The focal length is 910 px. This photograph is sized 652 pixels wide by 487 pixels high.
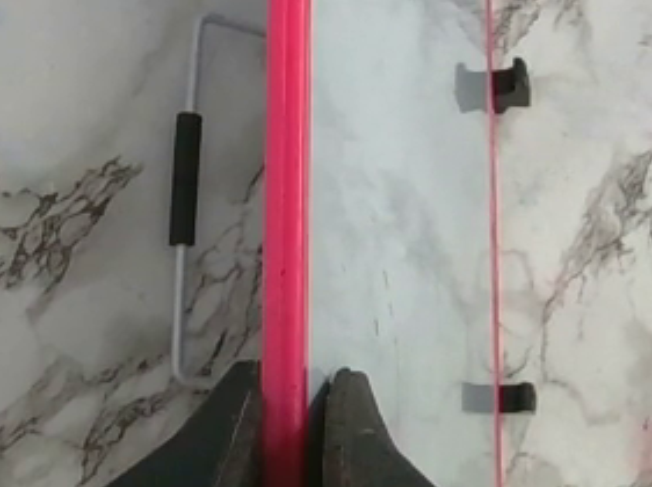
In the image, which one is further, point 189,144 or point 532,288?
point 532,288

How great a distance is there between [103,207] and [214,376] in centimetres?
7.9

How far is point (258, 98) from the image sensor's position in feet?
1.28

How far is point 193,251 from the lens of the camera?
1.195ft

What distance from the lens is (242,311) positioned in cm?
37.1

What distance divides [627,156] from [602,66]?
0.05m

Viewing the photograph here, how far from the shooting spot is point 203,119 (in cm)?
37.6

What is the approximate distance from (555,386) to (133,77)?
0.829 ft

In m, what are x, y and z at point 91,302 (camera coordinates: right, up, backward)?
(-0.088, -0.022, -0.339)

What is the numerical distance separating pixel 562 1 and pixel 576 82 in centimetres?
4.6

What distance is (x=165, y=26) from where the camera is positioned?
14.71 inches

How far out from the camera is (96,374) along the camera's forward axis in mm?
335

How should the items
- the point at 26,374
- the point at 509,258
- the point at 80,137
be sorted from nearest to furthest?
1. the point at 26,374
2. the point at 80,137
3. the point at 509,258

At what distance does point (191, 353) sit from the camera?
35.6 centimetres

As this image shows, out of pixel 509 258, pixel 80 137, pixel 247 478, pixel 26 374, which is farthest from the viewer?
pixel 509 258

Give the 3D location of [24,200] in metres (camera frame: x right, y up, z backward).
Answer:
(-0.110, 0.016, -0.333)

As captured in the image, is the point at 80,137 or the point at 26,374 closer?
the point at 26,374

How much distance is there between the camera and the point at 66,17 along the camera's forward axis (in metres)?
0.35

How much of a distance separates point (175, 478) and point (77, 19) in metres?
0.29

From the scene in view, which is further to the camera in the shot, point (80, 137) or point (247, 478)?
point (80, 137)

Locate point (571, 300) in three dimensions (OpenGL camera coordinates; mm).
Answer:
(127, -30, -469)

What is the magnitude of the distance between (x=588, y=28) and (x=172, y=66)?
0.828ft

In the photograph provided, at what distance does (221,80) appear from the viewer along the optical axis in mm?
383
